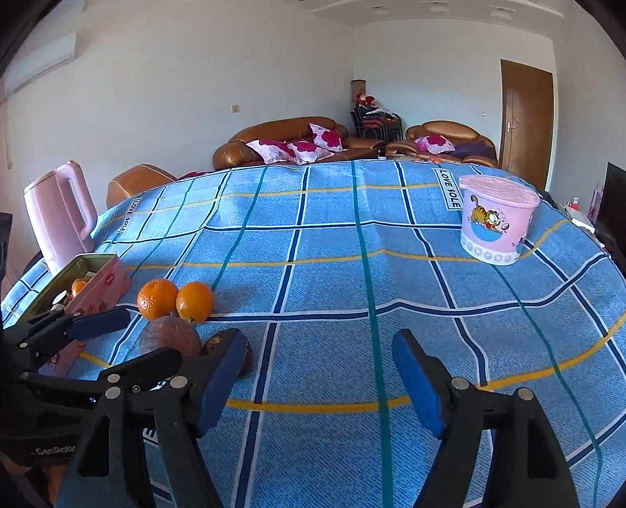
measured distance the spot at pixel (512, 294) to the spot at pixel (376, 355) (mm): 160
the spot at pixel (512, 294) observed depth (mm): 185
range to the spot at pixel (452, 208) (mm): 322
the spot at pixel (140, 399) → the spot at pixel (462, 149) length (mm): 3543
